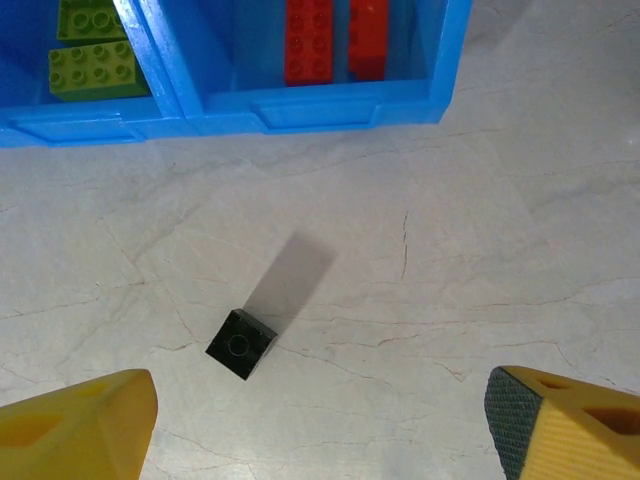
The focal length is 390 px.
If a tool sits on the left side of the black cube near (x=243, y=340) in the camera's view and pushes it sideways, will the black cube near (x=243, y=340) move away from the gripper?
No
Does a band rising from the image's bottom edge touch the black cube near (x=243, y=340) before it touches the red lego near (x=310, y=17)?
Yes
